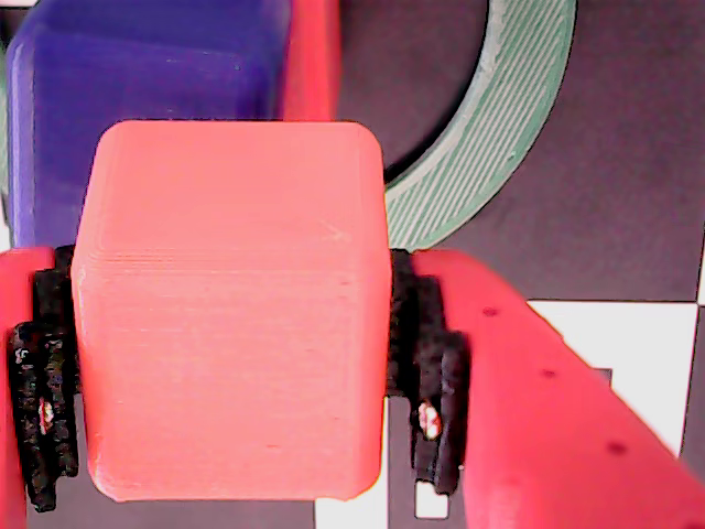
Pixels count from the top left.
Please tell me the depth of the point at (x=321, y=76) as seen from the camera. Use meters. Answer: About 0.096 m
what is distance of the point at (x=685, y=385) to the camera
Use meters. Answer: About 0.120 m
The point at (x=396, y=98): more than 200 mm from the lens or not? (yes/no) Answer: No
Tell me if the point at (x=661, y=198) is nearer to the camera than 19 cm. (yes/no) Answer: Yes
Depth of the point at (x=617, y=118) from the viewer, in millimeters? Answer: About 102 mm
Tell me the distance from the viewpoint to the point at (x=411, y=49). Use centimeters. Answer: About 10.0 cm
